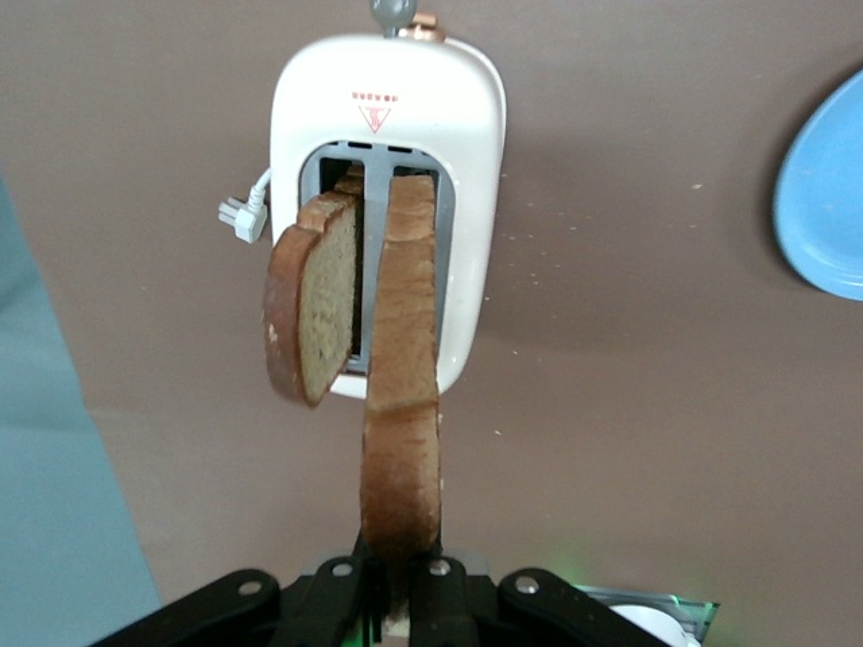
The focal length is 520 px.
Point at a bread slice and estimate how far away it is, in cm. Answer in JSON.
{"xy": [310, 286], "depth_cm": 25.3}
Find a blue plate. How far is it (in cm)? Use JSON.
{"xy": [819, 189], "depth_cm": 40.9}
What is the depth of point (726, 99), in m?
0.392
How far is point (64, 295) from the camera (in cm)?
53.3
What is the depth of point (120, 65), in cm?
42.2
